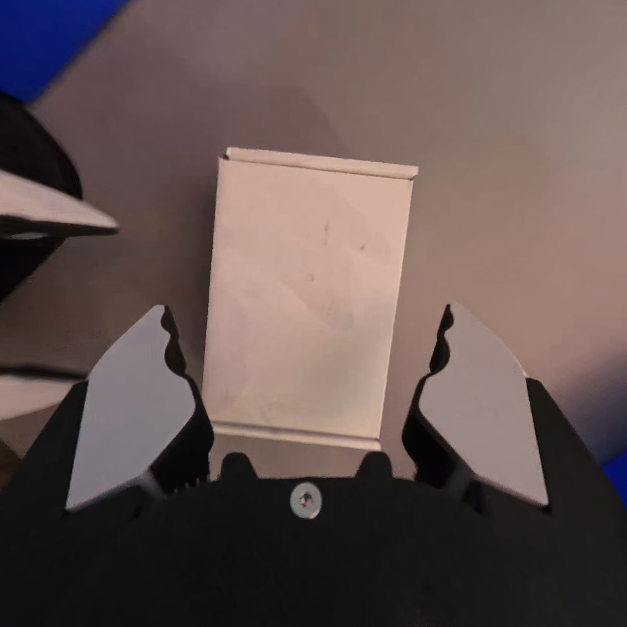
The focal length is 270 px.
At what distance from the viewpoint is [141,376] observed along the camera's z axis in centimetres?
8.1

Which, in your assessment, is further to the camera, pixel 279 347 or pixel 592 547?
pixel 279 347

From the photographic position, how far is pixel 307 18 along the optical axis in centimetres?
18.4

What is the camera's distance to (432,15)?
0.186m

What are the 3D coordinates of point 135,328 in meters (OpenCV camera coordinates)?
(-0.067, 0.005, 0.102)

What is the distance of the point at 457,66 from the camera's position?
190mm

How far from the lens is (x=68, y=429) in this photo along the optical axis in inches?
2.61

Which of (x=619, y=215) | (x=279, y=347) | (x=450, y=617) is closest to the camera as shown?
(x=450, y=617)

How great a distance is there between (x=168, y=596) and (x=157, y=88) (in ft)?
0.858

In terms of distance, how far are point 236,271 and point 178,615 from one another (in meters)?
0.130

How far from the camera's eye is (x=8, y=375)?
97 mm

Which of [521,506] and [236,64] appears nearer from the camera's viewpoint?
[521,506]

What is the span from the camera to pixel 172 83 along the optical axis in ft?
0.611

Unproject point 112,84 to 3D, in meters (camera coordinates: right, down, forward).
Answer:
(-0.140, -0.160, 0.185)

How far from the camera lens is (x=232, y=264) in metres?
0.148

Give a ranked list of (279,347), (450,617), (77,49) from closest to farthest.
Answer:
(450,617), (279,347), (77,49)

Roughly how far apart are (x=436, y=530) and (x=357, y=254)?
0.404 ft

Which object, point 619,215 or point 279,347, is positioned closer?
point 279,347

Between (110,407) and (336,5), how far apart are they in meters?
0.270

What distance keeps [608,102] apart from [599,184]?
2.22 inches

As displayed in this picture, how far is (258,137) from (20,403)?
0.196 m

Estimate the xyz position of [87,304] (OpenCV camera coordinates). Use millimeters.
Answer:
(-168, -7, 201)

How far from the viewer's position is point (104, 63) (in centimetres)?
18.4
